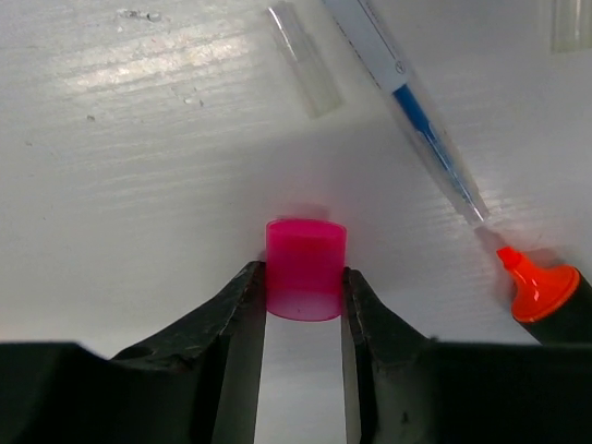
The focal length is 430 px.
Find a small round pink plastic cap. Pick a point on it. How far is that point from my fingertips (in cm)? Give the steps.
Where the fingertips would meet: at (304, 276), depth ≈ 14.9 cm
Small round pink plastic cap: at (305, 249), depth ≈ 13.8 cm
Forward = object depth − fingertip depth = 13.8 − 14.9 = -1.1 cm
Right of the fingertips ≈ 0.1 cm
Down from the fingertips ≈ -1.0 cm
Straight-line distance = √(forward² + right² + down²) = √((-1.1)² + 0.1² + (-1.0)²) = 1.5 cm
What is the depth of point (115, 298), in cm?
15.5
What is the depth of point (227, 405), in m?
0.077
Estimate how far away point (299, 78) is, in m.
0.130
